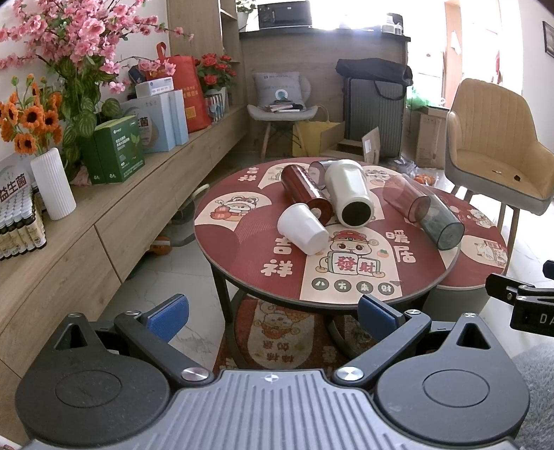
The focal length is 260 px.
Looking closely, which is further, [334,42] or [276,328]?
[334,42]

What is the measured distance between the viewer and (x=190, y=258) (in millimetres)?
1095

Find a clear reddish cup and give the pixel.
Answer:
(405,198)

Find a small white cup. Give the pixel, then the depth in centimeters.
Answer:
(303,229), 38.8 centimeters

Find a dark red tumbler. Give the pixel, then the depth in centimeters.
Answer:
(304, 191), 46.9 centimeters

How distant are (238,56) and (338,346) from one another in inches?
79.72

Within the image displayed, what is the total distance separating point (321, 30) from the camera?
5.097ft

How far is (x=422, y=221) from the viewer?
43.6 centimetres

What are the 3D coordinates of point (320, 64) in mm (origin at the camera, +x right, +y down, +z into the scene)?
(338, -1231, 1720)

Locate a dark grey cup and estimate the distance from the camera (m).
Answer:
[440, 228], 0.378 m

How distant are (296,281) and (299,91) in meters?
1.72

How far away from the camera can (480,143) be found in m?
0.92

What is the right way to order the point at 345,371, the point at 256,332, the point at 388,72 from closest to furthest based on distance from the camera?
the point at 345,371
the point at 256,332
the point at 388,72

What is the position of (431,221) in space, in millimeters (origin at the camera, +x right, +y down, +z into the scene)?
(273, -9, 408)

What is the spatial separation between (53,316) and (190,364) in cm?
60.9

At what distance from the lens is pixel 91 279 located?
550 mm

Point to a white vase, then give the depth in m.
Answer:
(53, 184), 0.505 m

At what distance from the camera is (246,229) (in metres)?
0.47

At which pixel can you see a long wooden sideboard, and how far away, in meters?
(100, 221), 0.583 meters

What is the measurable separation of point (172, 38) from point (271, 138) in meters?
1.04

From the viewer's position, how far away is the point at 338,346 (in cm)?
68.9

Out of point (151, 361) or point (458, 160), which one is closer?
point (151, 361)

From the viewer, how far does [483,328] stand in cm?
6.8
